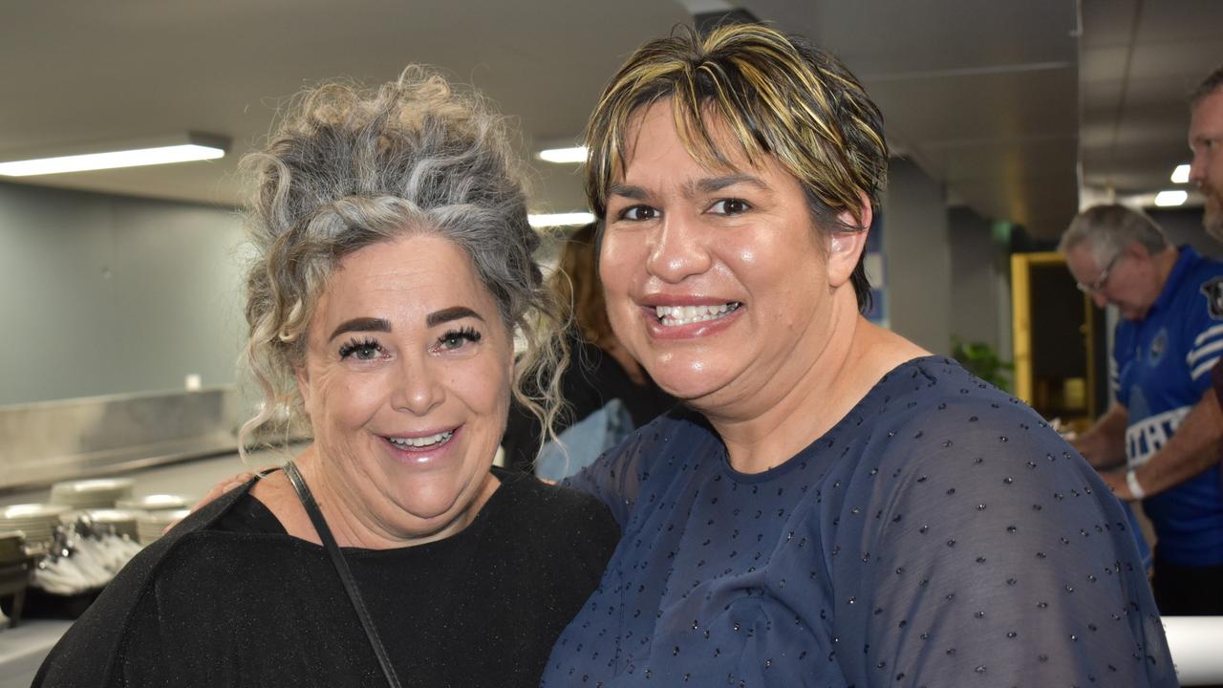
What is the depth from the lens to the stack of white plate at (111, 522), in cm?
319.1
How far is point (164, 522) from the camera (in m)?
3.156
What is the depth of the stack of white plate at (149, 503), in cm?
353.9
